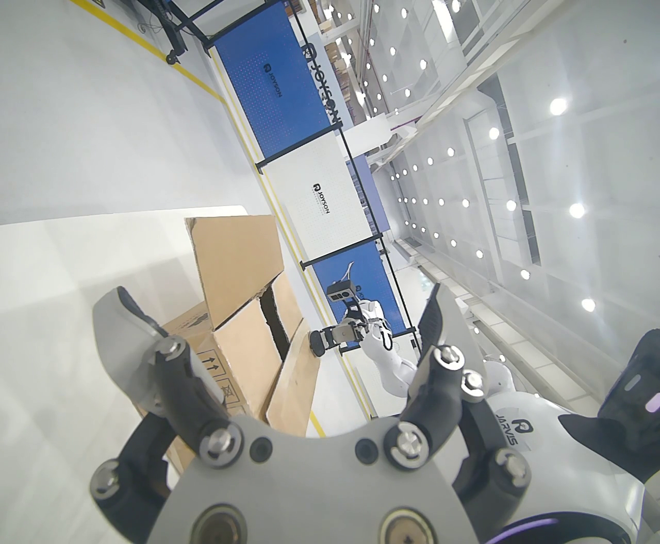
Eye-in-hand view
1. If I'm looking through this camera, how far away is the box at [237, 268] in metres? Answer in JSON.
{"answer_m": 0.33}
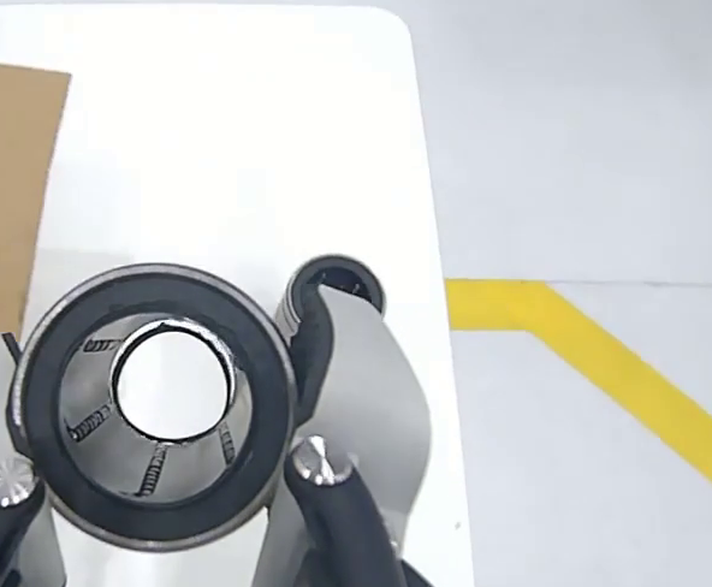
2. If I'm looking through this camera, how far away is the spot at [188, 514] in metres? Answer in JSON.
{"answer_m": 0.09}
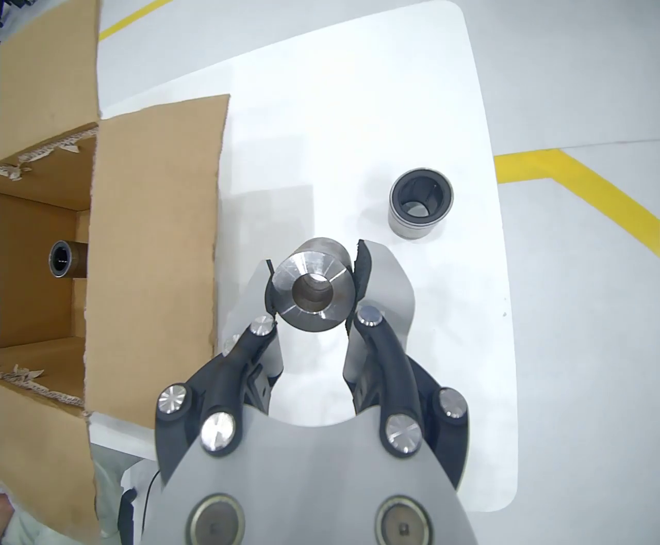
3. If I'm looking through this camera, how far away is the spot at [193, 290] in metres? Answer in JSON.
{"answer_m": 0.15}
